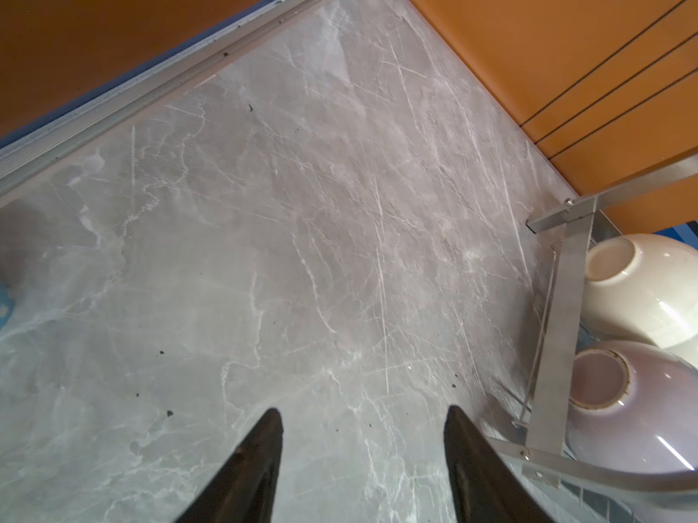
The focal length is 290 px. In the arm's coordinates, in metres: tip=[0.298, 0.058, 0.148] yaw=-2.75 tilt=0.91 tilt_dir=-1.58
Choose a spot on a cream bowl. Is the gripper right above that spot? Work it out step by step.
Cream bowl: at (655, 293)
Where the gripper would land: (281, 394)
Gap right in the picture ~ 0.285 m
Gap up in the picture ~ 0.072 m
Picture right, in the arm's axes = (cos(yaw), sin(yaw)) = (cos(-2.75), sin(-2.75)) = (-0.924, -0.382)
Picture up, in the arm's axes = (-sin(yaw), cos(yaw)) = (0.382, -0.924)
Move = gap right * picture right + gap up * picture up = 0.285 * (-0.924, -0.382) + 0.072 * (0.382, -0.924) = (-0.236, -0.175) m
Target = tip + move = (0.298, 0.058) + (-0.236, -0.175) = (0.062, -0.117) m
Distance to move = sqrt((-0.236)**2 + (-0.175)**2) = 0.294 m
Lined up (within 0.02 m)? 0.294 >= 0.02, so no
